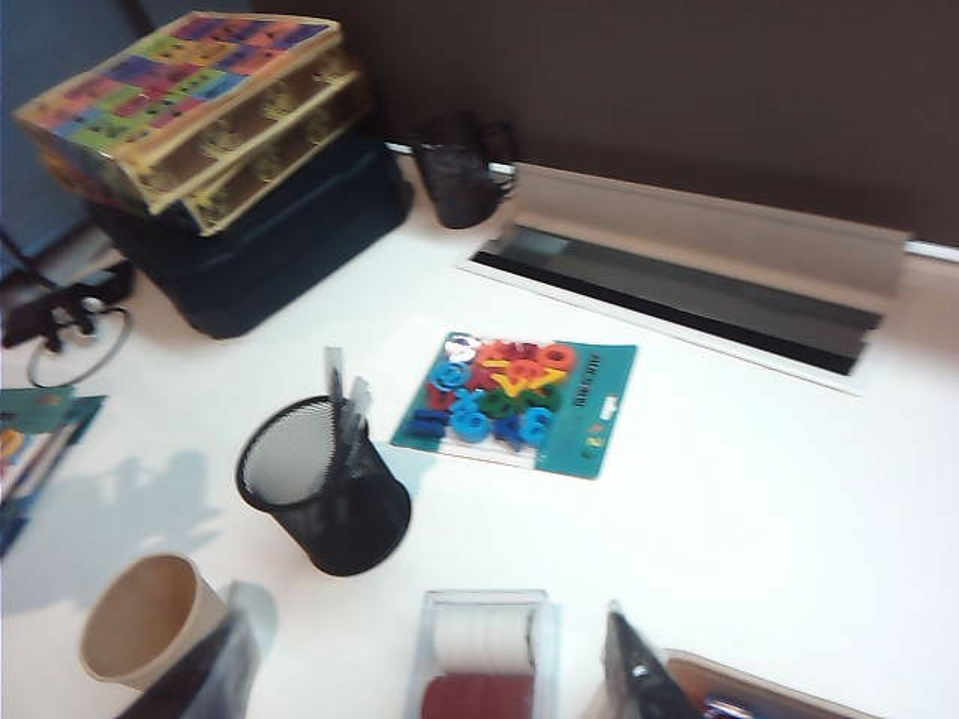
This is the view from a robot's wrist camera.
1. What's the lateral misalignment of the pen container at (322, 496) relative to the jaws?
left 9.7 centimetres
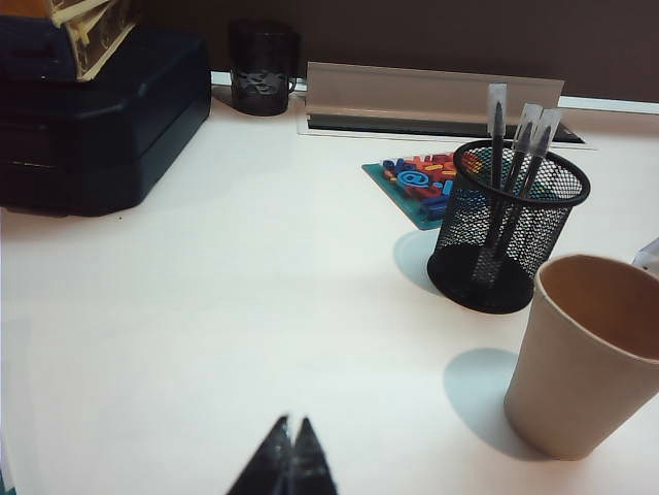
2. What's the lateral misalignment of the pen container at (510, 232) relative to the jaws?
right 11.9 centimetres
